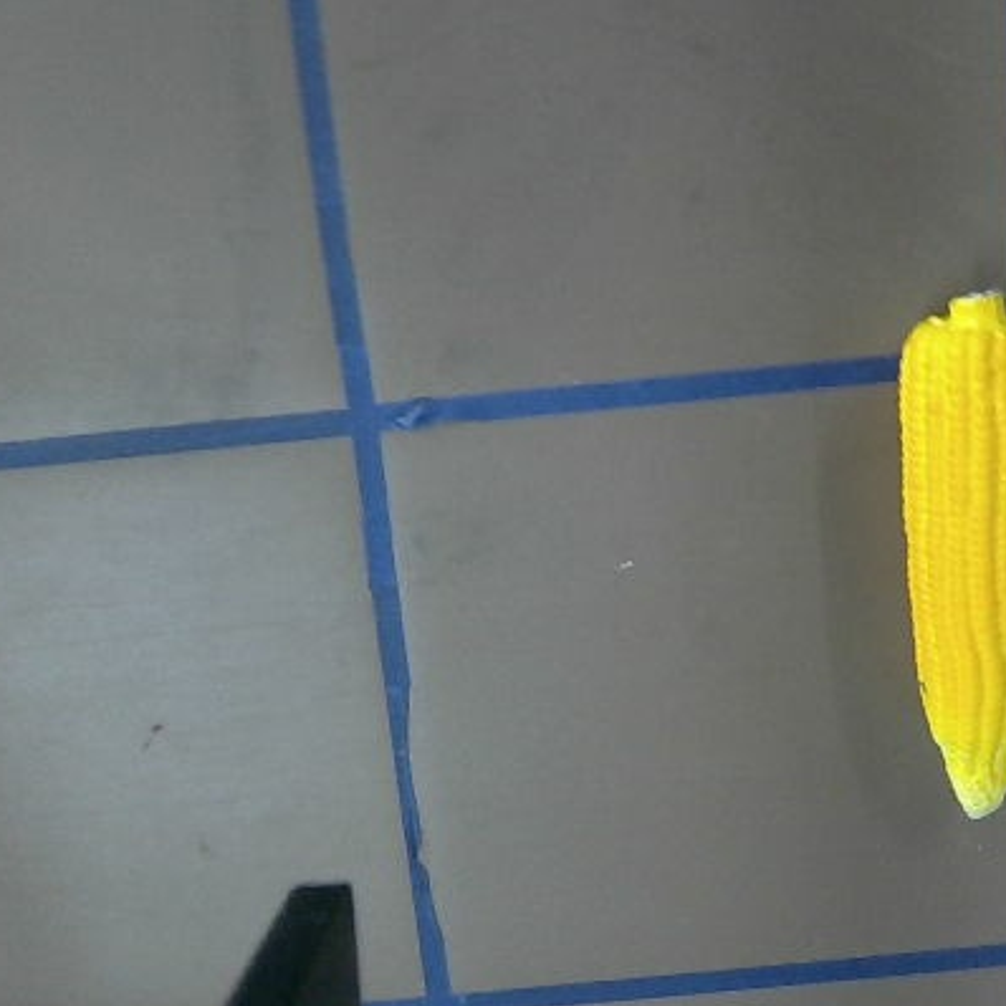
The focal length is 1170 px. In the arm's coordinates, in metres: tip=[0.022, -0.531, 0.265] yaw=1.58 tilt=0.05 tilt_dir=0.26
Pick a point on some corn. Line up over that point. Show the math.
Corn: pixel (976, 365)
Where the gripper would land: (648, 528)
Gap right in the image ≈ 0.104 m
Gap up in the image ≈ 0.059 m
Image right, in the arm's axes = (cos(yaw), sin(yaw)) = (cos(1.58), sin(1.58)) = (-0.009, 1.000)
Image up, in the arm's axes = (-sin(yaw), cos(yaw)) = (-1.000, -0.009)
Move = gap right · image right + gap up · image up = 0.104 · (-0.009, 1.000) + 0.059 · (-1.000, -0.009) = (-0.060, 0.103) m
New position = tip + move = (0.022, -0.531) + (-0.060, 0.103) = (-0.038, -0.428) m
Length of the move = √((-0.060)² + 0.103²) = 0.119 m
Lined up before moving (within 0.02 m)? 0.119 ≥ 0.02, so no
